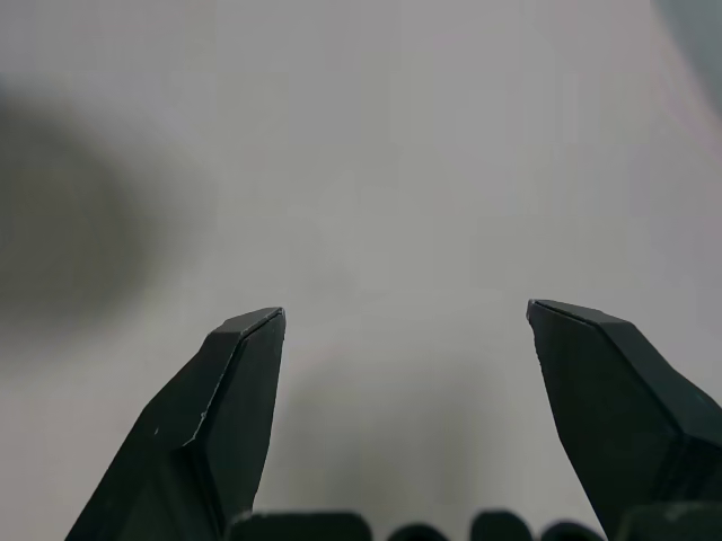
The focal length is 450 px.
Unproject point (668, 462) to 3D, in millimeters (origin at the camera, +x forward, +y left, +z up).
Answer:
(61, -43, -26)

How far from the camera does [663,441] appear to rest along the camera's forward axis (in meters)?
0.06

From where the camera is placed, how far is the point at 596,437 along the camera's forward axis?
7.5 cm

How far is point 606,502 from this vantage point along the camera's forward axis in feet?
0.24

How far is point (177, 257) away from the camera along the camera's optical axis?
17.2 cm

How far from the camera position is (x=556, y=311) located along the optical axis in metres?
0.09

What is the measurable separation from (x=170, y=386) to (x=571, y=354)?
70 millimetres

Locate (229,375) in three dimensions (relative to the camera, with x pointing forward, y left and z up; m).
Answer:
(0.068, 0.020, -0.016)

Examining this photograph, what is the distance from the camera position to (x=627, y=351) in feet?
0.23

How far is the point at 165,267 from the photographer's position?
6.65 inches

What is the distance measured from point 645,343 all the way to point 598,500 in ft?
0.09

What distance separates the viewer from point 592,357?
0.250 ft

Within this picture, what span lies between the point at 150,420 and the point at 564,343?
0.07m

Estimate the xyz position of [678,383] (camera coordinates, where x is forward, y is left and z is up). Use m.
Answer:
(0.065, -0.047, -0.017)

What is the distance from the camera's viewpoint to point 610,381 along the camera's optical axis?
7.1cm
